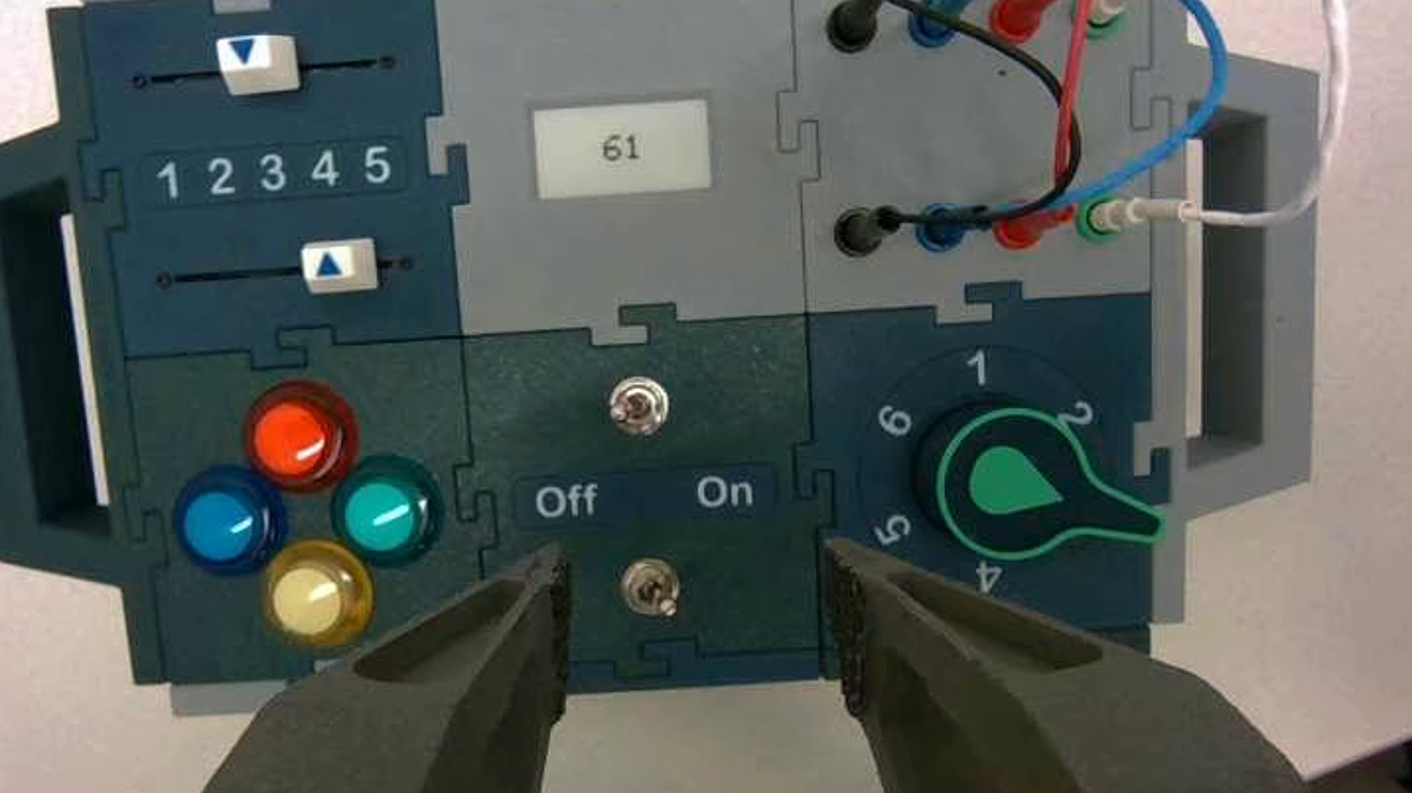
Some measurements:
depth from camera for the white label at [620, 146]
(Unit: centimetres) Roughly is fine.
24 cm
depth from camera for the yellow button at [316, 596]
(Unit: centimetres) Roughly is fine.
25 cm
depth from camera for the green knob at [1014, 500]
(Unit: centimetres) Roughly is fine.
23 cm
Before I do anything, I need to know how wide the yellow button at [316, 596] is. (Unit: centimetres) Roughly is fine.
3 cm
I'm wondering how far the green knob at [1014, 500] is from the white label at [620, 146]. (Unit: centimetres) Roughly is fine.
15 cm
